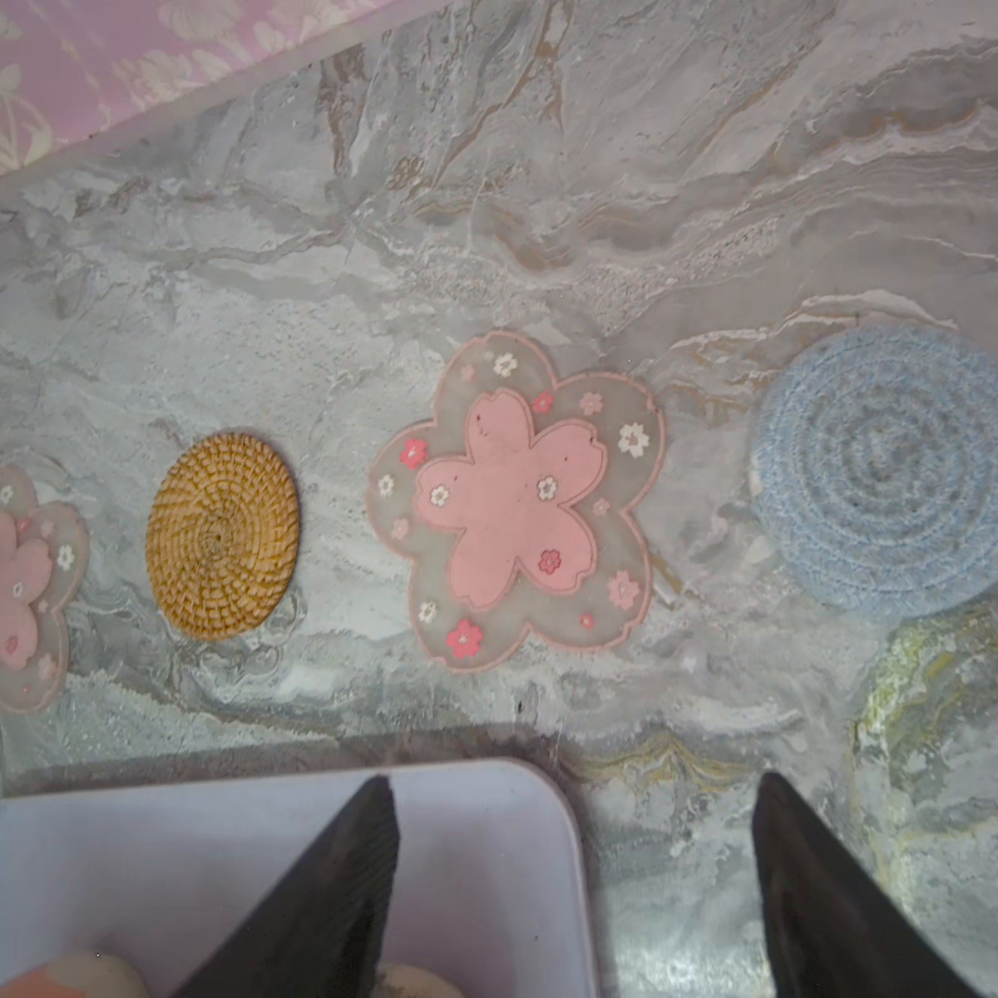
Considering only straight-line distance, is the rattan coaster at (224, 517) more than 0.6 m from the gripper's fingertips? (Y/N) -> N.
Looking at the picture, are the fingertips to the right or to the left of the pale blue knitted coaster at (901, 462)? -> Left.
